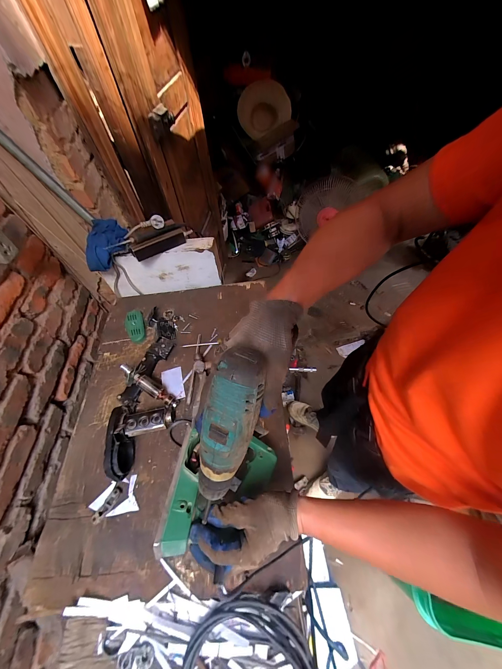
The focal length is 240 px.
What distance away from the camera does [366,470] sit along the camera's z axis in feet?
1.702

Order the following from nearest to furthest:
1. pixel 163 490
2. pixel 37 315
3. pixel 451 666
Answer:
pixel 163 490 < pixel 37 315 < pixel 451 666

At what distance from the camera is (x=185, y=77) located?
1.128 m

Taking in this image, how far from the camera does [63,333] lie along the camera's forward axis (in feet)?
2.525

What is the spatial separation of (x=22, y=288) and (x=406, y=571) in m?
0.974

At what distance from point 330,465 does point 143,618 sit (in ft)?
1.953

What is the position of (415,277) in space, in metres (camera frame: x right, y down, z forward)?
(1.136, -0.392, 1.664)

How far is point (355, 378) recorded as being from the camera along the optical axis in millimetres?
488

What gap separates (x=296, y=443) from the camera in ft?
4.078

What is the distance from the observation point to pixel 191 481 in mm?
355

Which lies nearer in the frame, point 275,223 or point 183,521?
point 183,521

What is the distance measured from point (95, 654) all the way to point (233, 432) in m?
0.485

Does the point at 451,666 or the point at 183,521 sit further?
the point at 451,666

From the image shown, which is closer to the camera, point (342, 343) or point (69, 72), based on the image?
point (69, 72)

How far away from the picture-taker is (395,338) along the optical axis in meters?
0.337

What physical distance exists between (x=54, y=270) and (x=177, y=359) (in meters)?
0.545

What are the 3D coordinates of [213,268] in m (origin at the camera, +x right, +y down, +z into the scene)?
(-0.114, -0.200, 0.734)

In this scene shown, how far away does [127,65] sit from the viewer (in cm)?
69.4

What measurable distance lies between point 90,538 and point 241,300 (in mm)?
603

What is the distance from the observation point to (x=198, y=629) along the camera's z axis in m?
0.369

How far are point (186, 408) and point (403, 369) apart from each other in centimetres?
44.0

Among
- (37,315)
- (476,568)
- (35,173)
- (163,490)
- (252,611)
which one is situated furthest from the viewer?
(37,315)

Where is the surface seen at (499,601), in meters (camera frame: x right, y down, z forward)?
(0.244, 0.263, 0.237)
